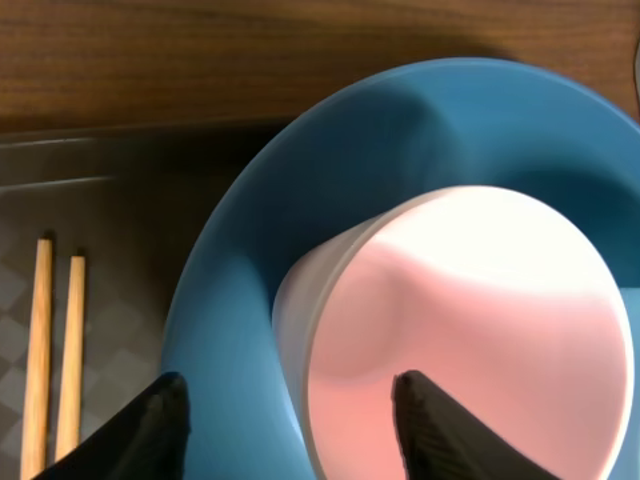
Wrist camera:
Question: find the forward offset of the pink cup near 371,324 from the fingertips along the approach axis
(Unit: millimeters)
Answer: about 59 mm

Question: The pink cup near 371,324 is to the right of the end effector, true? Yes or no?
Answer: yes

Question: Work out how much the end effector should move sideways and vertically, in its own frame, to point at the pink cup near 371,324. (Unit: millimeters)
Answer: right 30 mm, down 26 mm

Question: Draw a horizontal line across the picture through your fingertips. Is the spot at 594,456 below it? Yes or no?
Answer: yes

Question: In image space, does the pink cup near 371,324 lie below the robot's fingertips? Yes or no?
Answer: no

